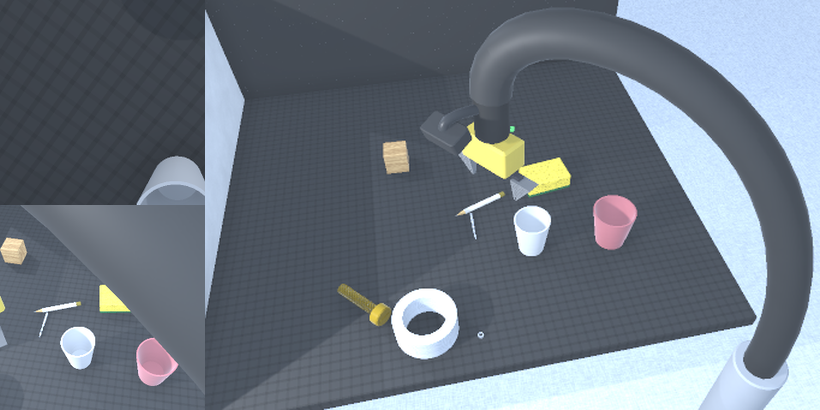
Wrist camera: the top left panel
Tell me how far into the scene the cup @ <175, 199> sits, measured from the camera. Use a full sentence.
From where the picture was taken, the cup @ <175, 199> is about 0.425 meters away.
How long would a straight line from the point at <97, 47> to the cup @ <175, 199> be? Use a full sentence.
The direct distance between the point at <97, 47> and the cup @ <175, 199> works out to 0.170 meters.
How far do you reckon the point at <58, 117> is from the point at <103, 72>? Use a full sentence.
A string stretched from the point at <58, 117> to the point at <103, 72> would measure 0.064 meters.
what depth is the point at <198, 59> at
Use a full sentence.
The picture puts the point at <198, 59> at a depth of 0.392 meters.
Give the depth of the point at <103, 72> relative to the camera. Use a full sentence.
The camera sees the point at <103, 72> at a depth of 0.411 meters.
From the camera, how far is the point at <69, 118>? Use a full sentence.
The camera is separated from the point at <69, 118> by 0.428 meters.
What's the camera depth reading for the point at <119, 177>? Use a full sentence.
The point at <119, 177> appears at a camera distance of 0.434 meters.
